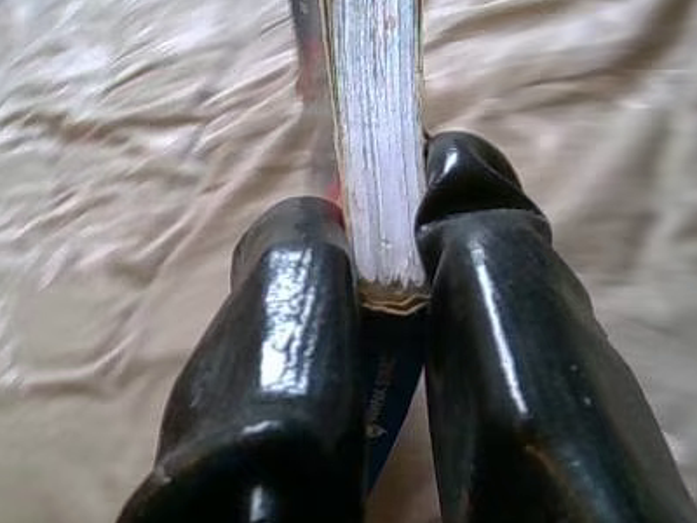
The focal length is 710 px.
What is the distance between the camera and the point at (685, 370) (mm)? Leave out the unit. Answer: 242
What is the distance between the camera and the point at (685, 513) (mm)? Leave out the unit. Answer: 69
What is the distance between the camera and the point at (159, 288) (mm)? Leave out the unit. Answer: 407
What is the distance between the camera and the point at (633, 60) (mm)? Leave out the unit. Answer: 326
What is the distance between the camera and the point at (302, 86) (mm)? Leave out the unit. Answer: 437
What is the distance between the camera and the point at (105, 400) (mm)? Leave out the unit. Answer: 379
What is the distance between the camera and the point at (682, 49) (mm)? Leave out the unit. Answer: 315
